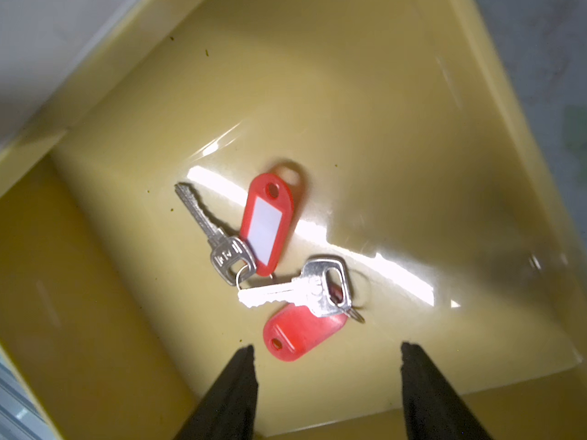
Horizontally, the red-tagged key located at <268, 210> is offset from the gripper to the left.
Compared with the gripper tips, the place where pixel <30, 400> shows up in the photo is lower.
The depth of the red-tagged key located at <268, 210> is 13.1 cm.
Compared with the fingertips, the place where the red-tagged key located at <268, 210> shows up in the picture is higher.
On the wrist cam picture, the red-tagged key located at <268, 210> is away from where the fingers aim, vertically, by 1.9 cm up.
